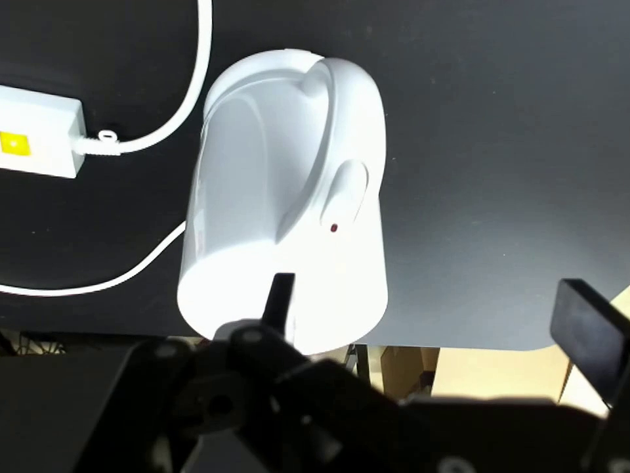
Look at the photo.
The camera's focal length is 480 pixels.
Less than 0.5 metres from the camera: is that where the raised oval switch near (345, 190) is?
Yes.
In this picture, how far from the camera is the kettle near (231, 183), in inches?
Roughly 11.1 inches.
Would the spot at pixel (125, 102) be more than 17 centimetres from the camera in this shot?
Yes.
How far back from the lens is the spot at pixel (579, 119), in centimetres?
Roughly 39.6 centimetres.
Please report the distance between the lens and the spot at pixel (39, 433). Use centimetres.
Roughly 88.4 centimetres.
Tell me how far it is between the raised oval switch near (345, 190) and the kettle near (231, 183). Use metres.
Roughly 0.083 metres.
